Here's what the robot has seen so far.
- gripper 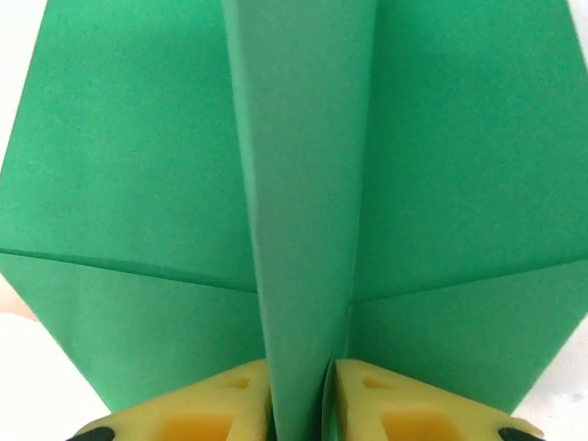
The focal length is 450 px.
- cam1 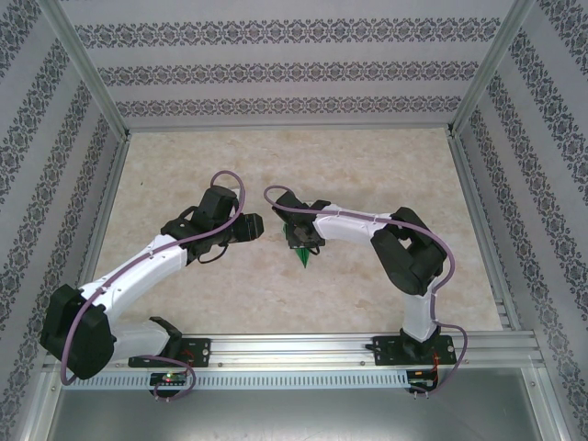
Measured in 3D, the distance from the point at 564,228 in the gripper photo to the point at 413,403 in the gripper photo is 4.9 centimeters.
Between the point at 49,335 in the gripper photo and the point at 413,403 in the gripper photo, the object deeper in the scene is the point at 49,335 in the gripper photo.
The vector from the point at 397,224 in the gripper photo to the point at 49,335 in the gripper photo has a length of 8.3 centimeters.
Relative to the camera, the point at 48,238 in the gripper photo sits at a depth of 10.1 centimeters.
